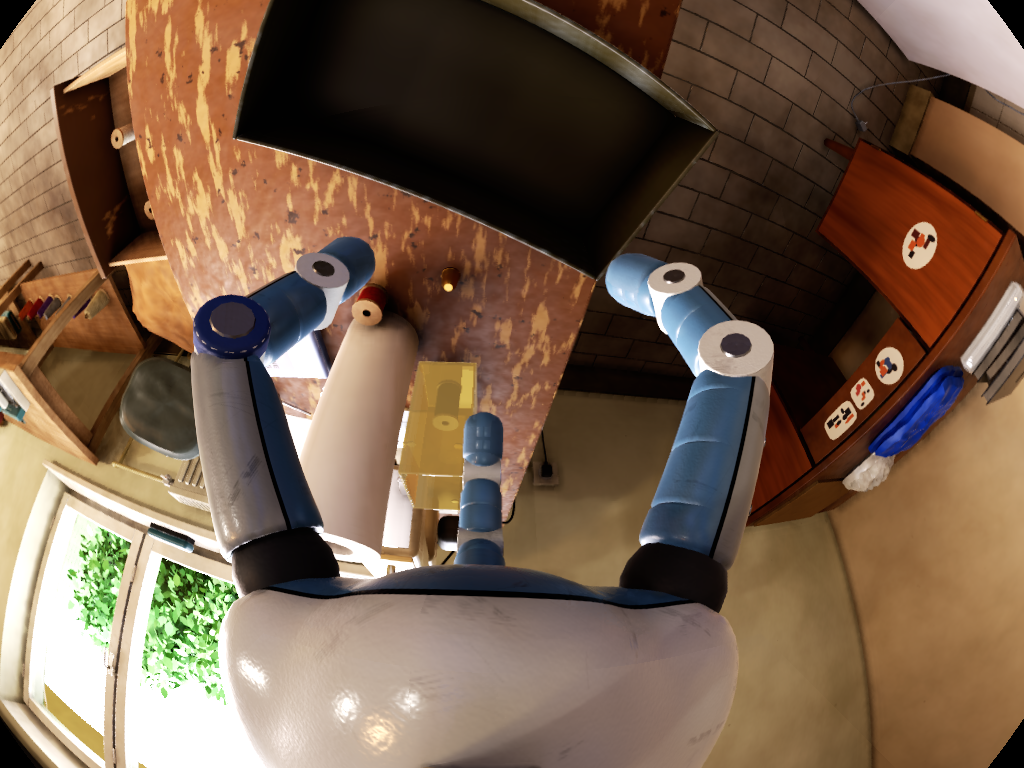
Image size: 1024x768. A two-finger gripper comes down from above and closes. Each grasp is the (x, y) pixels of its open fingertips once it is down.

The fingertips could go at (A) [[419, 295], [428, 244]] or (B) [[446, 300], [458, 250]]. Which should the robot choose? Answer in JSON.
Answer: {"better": "B", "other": "misses"}

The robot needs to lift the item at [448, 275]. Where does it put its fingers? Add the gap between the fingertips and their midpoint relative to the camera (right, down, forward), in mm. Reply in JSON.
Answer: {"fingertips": [[445, 297], [457, 253]], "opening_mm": 53, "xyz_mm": [-58, -103, 339]}

